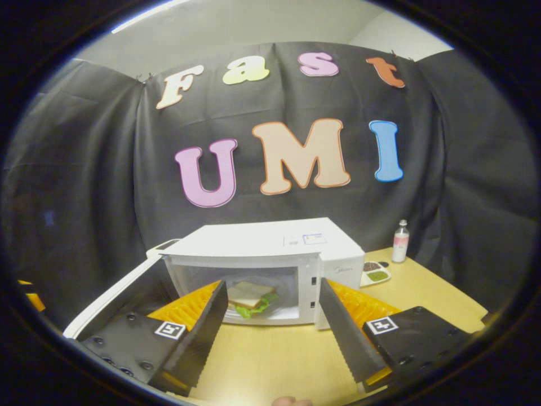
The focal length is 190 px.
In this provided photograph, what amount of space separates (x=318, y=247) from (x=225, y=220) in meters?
0.50

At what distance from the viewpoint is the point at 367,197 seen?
0.67 m

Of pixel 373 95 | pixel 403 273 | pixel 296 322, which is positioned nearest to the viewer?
pixel 296 322

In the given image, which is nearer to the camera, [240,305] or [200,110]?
[240,305]

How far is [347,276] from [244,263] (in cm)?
19.5

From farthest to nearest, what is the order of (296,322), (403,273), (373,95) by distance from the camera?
(373,95), (403,273), (296,322)

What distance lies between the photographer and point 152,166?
735 millimetres

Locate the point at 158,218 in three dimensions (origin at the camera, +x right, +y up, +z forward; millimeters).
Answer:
(-561, -85, 769)

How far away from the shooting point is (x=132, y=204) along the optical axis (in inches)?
29.03

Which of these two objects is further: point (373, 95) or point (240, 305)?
point (373, 95)

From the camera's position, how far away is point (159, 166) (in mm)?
732

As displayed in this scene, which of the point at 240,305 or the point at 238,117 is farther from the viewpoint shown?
the point at 238,117

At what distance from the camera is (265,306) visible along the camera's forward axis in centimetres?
37.0

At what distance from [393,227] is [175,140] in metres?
1.11

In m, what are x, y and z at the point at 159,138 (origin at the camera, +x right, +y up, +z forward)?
(-0.552, 0.369, 0.716)

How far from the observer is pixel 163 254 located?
329 millimetres

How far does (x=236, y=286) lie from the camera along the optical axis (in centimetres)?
48.1

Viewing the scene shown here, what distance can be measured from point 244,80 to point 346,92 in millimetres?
459

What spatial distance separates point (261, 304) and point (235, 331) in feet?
0.39

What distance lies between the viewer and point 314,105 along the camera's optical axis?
0.62 m

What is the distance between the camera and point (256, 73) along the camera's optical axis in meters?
0.62

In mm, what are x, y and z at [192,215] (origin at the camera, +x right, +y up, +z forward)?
(-349, -60, 750)

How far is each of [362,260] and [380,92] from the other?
0.84 m
